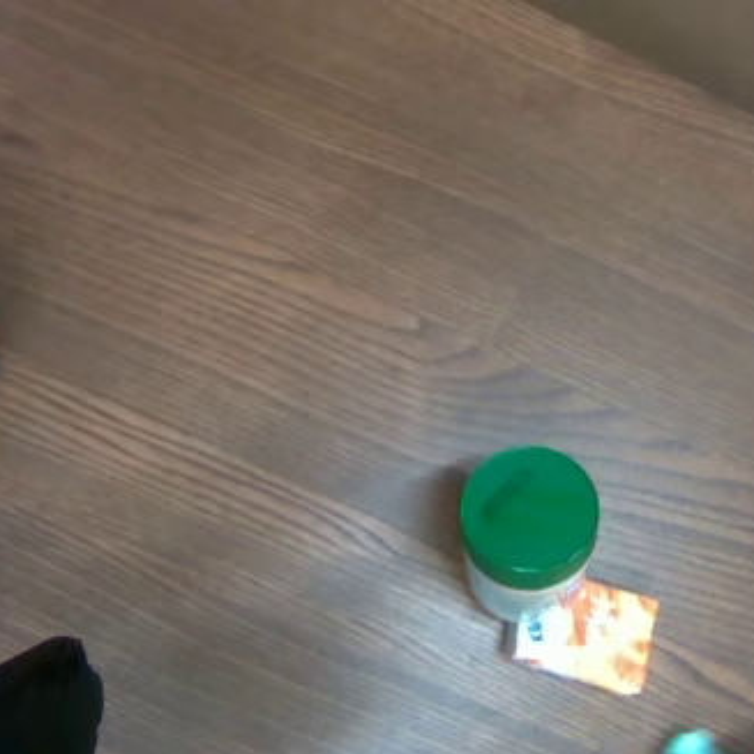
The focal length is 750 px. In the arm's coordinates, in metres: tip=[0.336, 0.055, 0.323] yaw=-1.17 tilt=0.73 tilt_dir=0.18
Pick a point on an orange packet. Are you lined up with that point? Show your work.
Orange packet: at (582, 642)
Where the gripper would land if lowered straight down: (337, 627)
Offset right in the image ≈ 0.129 m
Offset up in the image ≈ -0.007 m
Image right, in the arm's axes = (cos(yaw), sin(yaw)) = (cos(-1.17), sin(-1.17)) = (0.390, -0.921)
Image up, in the arm's axes = (-sin(yaw), cos(yaw)) = (0.921, 0.390)
Move = offset right × image right + offset up × image up = 0.129 × (0.390, -0.921) + (-0.007) × (0.921, 0.390) = (0.044, -0.122) m
Goal = tip + move = (0.336, 0.055) + (0.044, -0.122) = (0.380, -0.067) m
Distance to move = √(0.044² + (-0.122)²) = 0.130 m
Lined up (within 0.02 m)? 0.130 ≥ 0.02, so no
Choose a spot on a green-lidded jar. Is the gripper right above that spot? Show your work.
Green-lidded jar: at (531, 499)
Where the gripper would land if lowered straight down: (337, 627)
Offset right in the image ≈ 0.084 m
Offset up in the image ≈ 0.061 m
Image right, in the arm's axes = (cos(yaw), sin(yaw)) = (cos(-1.17), sin(-1.17)) = (0.390, -0.921)
Image up, in the arm's axes = (-sin(yaw), cos(yaw)) = (0.921, 0.390)
Move = offset right × image right + offset up × image up = 0.084 × (0.390, -0.921) + 0.061 × (0.921, 0.390) = (0.089, -0.054) m
Goal = tip + move = (0.336, 0.055) + (0.089, -0.054) = (0.425, 0.001) m
Distance to move = √(0.089² + (-0.054)²) = 0.104 m
Lined up (within 0.02 m)? 0.104 ≥ 0.02, so no
